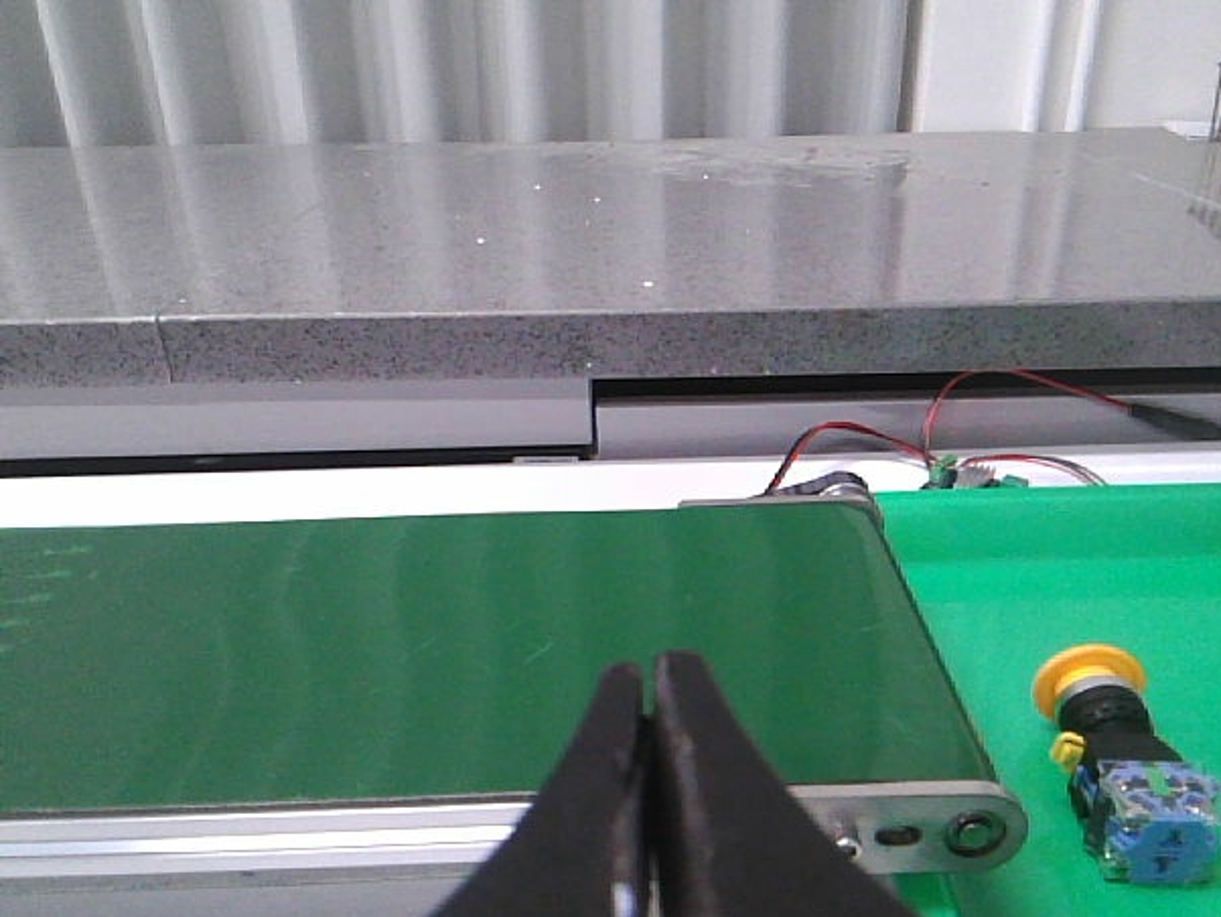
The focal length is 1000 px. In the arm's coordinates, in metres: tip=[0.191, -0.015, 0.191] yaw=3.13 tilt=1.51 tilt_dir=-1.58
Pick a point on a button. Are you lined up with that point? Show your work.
Button: pixel (1128, 761)
Where the gripper would land if it went straight down: below the picture
Gap right in the picture ≈ 0.144 m
Gap up in the picture ≈ 0.160 m
Picture right, in the arm's axes = (cos(yaw), sin(yaw)) = (cos(3.13), sin(3.13)) = (-1.000, 0.012)
Picture up, in the arm's axes = (-sin(yaw), cos(yaw)) = (-0.012, -1.000)
Move = gap right × picture right + gap up × picture up = 0.144 × (-1.000, 0.012) + 0.160 × (-0.012, -1.000) = (-0.146, -0.158) m
New position = tip + move = (0.191, -0.015) + (-0.146, -0.158) = (0.045, -0.173) m
Distance to move = √((-0.146)² + (-0.158)²) = 0.215 m
Lined up (within 0.02 m)? 0.215 ≥ 0.02, so no
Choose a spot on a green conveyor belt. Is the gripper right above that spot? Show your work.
Green conveyor belt: pixel (447, 652)
Where the gripper would land if it went straight down: below the picture
Gap right in the picture ≈ -0.069 m
Gap up in the picture ≈ 0.169 m
Picture right, in the arm's axes = (cos(yaw), sin(yaw)) = (cos(3.13), sin(3.13)) = (-1.000, 0.012)
Picture up, in the arm's axes = (-sin(yaw), cos(yaw)) = (-0.012, -1.000)
Move = gap right × picture right + gap up × picture up = -0.069 × (-1.000, 0.012) + 0.169 × (-0.012, -1.000) = (0.067, -0.170) m
New position = tip + move = (0.191, -0.015) + (0.067, -0.170) = (0.258, -0.185) m
Distance to move = √(0.067² + (-0.170)²) = 0.183 m
Lined up (within 0.02 m)? 0.183 ≥ 0.02, so no
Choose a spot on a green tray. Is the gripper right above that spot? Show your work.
Green tray: pixel (1219, 587)
Where the gripper would land if it went straight down: below the picture
Gap right in the picture ≈ 0.249 m
Gap up in the picture ≈ 0.301 m
Picture right, in the arm's axes = (cos(yaw), sin(yaw)) = (cos(3.13), sin(3.13)) = (-1.000, 0.012)
Picture up, in the arm's axes = (-sin(yaw), cos(yaw)) = (-0.012, -1.000)
Move = gap right × picture right + gap up × picture up = 0.249 × (-1.000, 0.012) + 0.301 × (-0.012, -1.000) = (-0.253, -0.298) m
New position = tip + move = (0.191, -0.015) + (-0.253, -0.298) = (-0.062, -0.313) m
Distance to move = √((-0.253)² + (-0.298)²) = 0.391 m
Lined up (within 0.02 m)? 0.391 ≥ 0.02, so no
